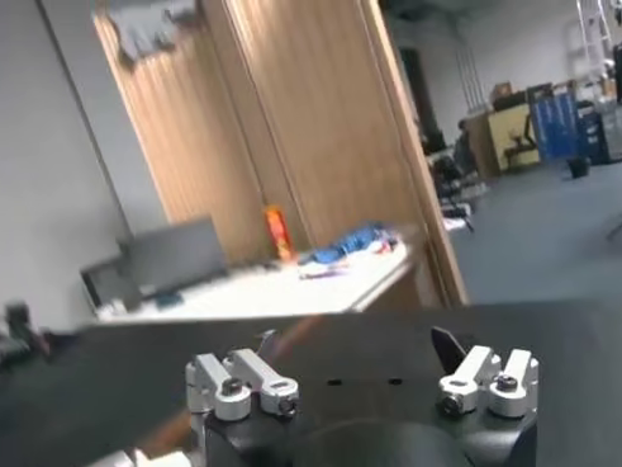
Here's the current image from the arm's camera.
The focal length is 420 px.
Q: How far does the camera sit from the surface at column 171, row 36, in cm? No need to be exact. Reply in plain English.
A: From where the picture was taken, the surface at column 171, row 36 is about 200 centimeters away.
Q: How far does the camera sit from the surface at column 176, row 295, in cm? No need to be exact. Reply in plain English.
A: From where the picture was taken, the surface at column 176, row 295 is about 158 centimeters away.
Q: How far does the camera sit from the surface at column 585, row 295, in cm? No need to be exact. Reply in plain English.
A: From where the picture was taken, the surface at column 585, row 295 is about 218 centimeters away.
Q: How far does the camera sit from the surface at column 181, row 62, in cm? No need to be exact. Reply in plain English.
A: From where the picture was taken, the surface at column 181, row 62 is about 206 centimeters away.
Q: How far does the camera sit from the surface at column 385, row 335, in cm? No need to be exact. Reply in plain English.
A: From where the picture was taken, the surface at column 385, row 335 is about 66 centimeters away.
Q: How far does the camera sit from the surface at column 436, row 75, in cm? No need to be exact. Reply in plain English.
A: From where the picture was taken, the surface at column 436, row 75 is about 613 centimeters away.
